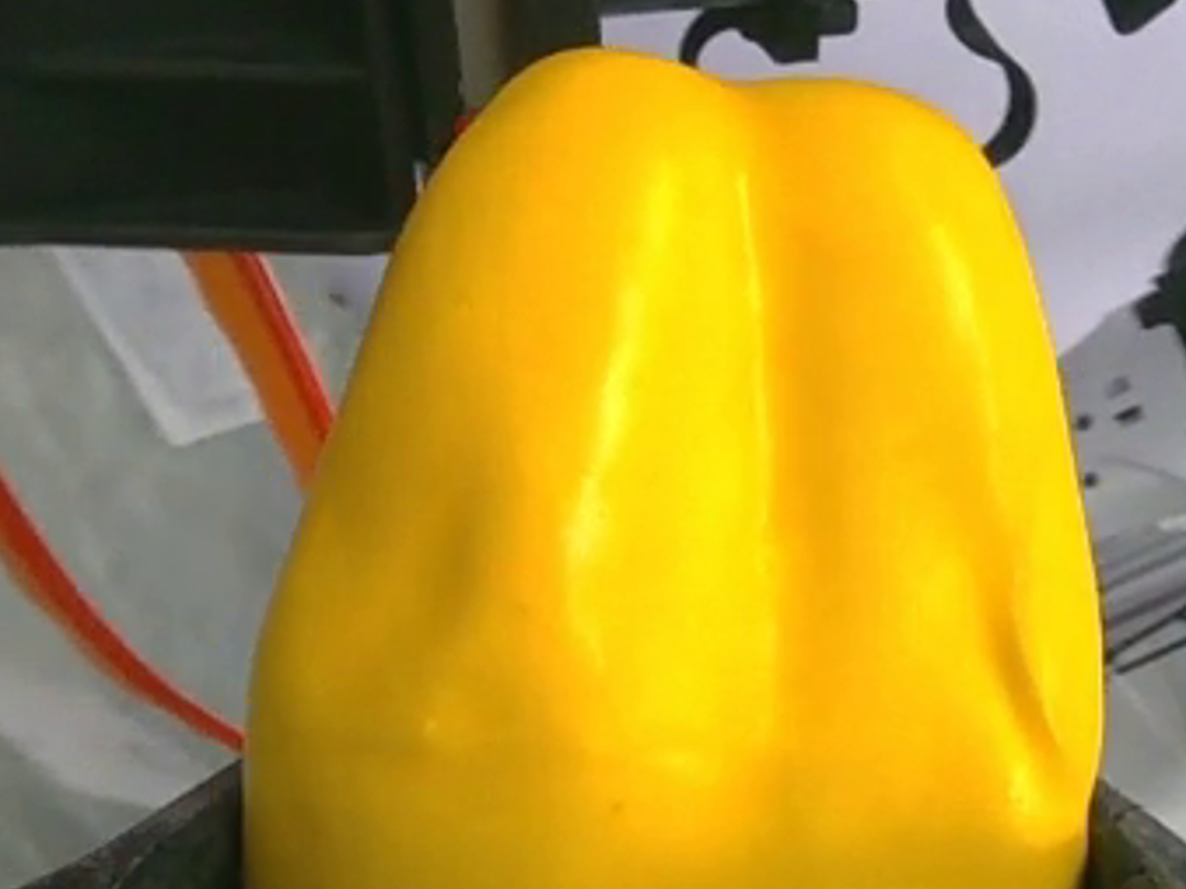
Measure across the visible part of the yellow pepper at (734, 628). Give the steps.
Actual size ≈ 6.1 cm
Edges: (284, 569), (1100, 676)
Size in pixels = sqrt((1100 - 284)^2 + (676 - 569)^2) = 823 px
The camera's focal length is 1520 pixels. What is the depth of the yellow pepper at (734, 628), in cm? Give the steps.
Depth = focal length * actual size / size in pixels = 1520 * 6.1 / 823 = 11.3 cm
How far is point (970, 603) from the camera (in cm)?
10.9
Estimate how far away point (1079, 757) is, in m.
0.114
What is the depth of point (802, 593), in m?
0.109
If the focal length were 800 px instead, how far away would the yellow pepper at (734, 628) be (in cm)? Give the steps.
Depth = focal length * actual size / size in pixels = 800 * 6.1 / 823 = 5.9 cm
